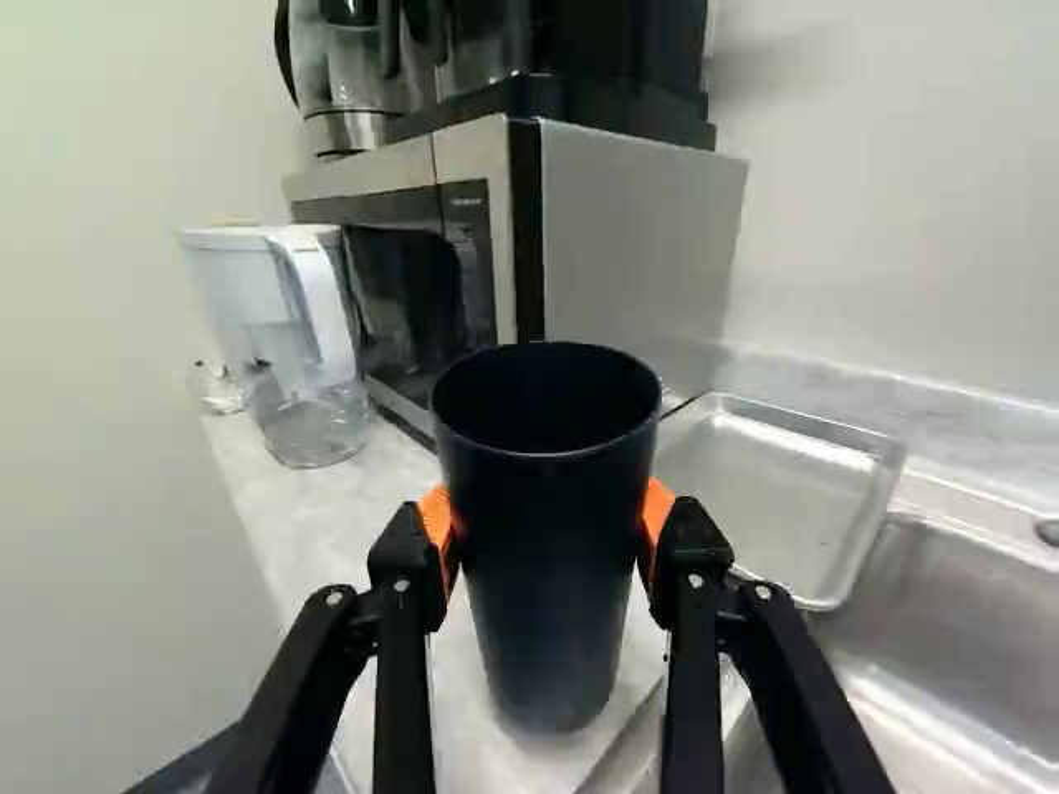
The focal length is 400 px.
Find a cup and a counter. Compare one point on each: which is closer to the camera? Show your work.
Cup: pixel (546, 564), depth ≈ 11.9 cm
Counter: pixel (300, 515), depth ≈ 40.2 cm
Compare the depths: 11.9 < 40.2
Closer to the camera: cup
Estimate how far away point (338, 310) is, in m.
0.36
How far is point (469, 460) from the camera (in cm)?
10.7
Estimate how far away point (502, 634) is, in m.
0.15
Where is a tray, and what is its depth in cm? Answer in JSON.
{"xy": [770, 487], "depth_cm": 42.6}
